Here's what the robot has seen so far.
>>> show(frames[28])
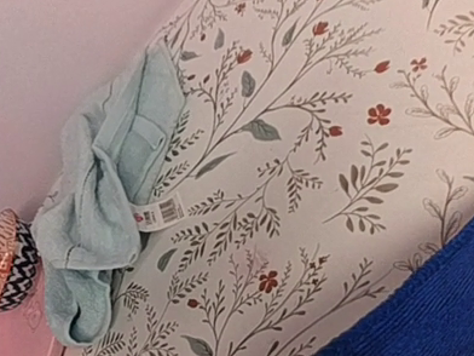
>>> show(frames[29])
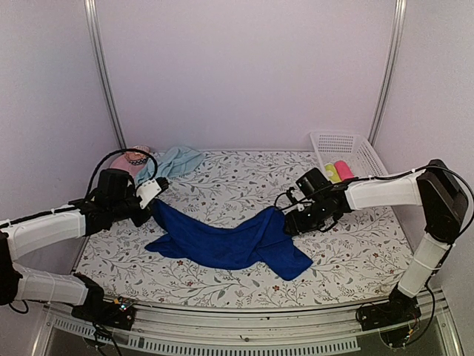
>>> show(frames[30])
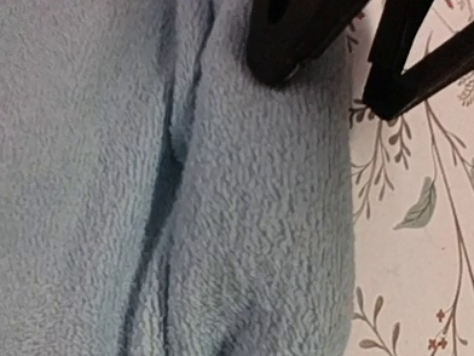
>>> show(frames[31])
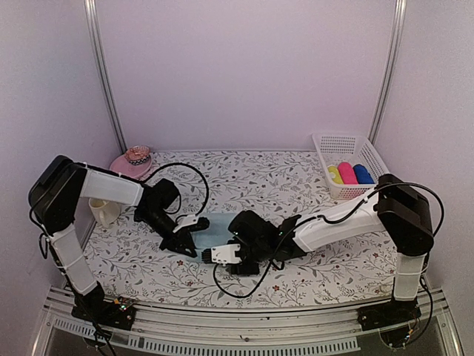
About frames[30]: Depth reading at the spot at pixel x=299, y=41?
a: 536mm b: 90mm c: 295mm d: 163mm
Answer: b
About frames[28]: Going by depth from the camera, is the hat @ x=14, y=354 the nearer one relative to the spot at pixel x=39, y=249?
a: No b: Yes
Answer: a
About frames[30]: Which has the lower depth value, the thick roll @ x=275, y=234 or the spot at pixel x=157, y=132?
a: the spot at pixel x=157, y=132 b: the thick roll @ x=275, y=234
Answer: b
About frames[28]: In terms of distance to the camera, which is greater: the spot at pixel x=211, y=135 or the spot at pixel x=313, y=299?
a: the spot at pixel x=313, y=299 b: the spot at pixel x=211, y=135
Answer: b
